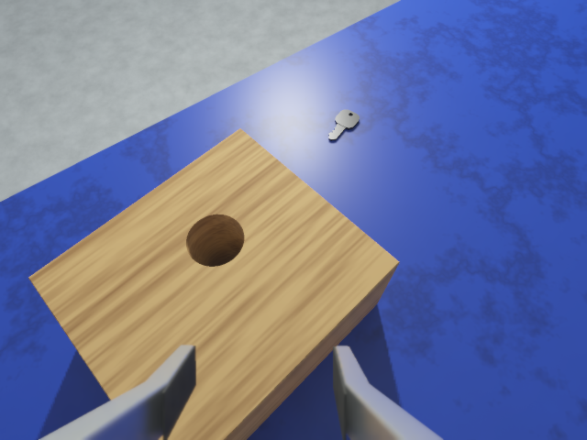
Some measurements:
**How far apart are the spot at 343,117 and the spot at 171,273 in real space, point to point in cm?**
around 22.6 cm

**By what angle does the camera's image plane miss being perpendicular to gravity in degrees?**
around 29°

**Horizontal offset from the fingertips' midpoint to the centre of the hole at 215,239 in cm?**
around 9.0 cm

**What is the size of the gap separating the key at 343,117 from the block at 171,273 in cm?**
around 8.5 cm

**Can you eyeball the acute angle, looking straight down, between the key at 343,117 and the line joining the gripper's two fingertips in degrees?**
around 54°

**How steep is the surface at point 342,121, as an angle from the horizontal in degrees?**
around 2°

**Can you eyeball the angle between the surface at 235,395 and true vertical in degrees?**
around 90°

